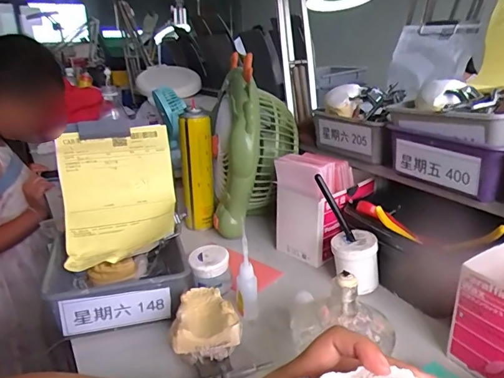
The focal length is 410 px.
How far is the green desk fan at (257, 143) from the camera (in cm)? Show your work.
Edge pixels: (237, 53), (236, 239)
Physical size: about 31.4 cm
Size in the image = sqrt((237 - 236)^2 + (239 - 53)^2) = 186 px
Depth = focal length * physical size / size in the image = 410 * 31.4 / 186 = 69.2 cm
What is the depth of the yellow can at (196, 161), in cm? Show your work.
Edge pixels: (194, 107), (200, 230)
Physical size: about 20.4 cm
Size in the image = sqrt((200 - 194)^2 + (230 - 107)^2) = 123 px
Depth = focal length * physical size / size in the image = 410 * 20.4 / 123 = 68.0 cm
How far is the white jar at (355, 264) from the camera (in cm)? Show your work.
Edge pixels: (357, 229), (358, 294)
Physical size: about 8.3 cm
Size in the image = sqrt((358 - 357)^2 + (294 - 229)^2) = 65 px
Depth = focal length * physical size / size in the image = 410 * 8.3 / 65 = 52.4 cm
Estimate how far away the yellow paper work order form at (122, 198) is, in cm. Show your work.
Edge pixels: (76, 133), (76, 272)
Physical size: about 18.8 cm
Size in the image = 272 - 133 = 139 px
Depth = focal length * physical size / size in the image = 410 * 18.8 / 139 = 55.5 cm
